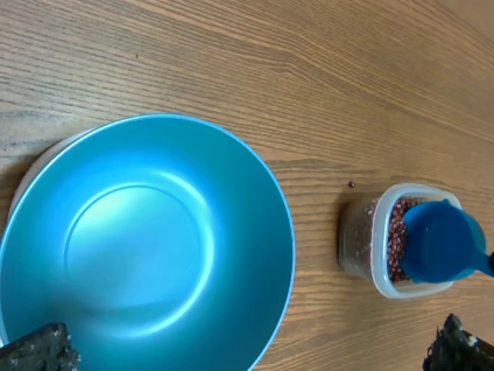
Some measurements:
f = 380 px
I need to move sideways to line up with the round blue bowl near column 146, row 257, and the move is 78 millimeters left.
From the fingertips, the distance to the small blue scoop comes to 349 millimeters.
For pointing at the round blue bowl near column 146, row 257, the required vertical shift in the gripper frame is down.
